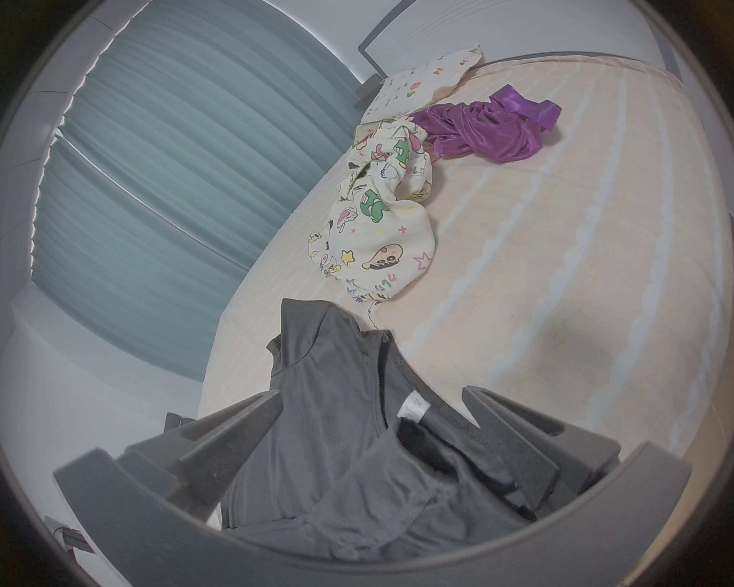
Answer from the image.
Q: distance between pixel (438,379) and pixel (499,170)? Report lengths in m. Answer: About 0.28 m.
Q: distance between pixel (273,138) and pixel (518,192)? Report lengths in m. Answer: About 1.57 m.
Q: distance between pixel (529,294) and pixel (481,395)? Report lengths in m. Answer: About 0.12 m.
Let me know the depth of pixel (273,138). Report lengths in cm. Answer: It's 109 cm away.
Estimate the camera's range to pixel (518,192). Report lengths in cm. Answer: Its depth is about 18 cm.
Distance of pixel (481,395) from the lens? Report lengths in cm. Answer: Close to 8 cm.
